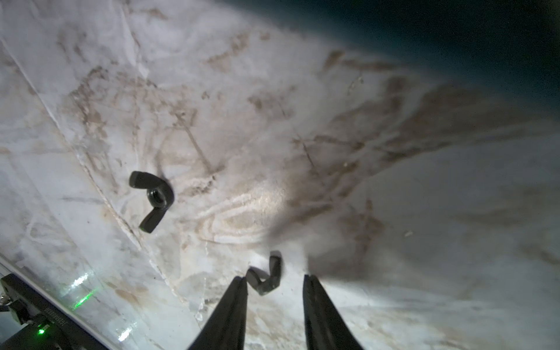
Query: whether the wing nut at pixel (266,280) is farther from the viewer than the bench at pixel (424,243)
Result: Yes
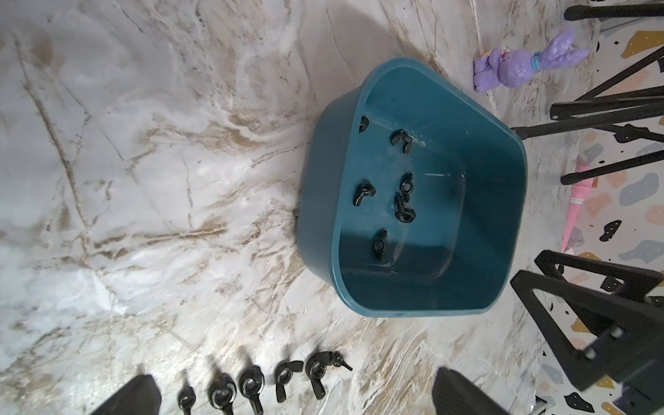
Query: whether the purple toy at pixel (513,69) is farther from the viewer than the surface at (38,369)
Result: Yes
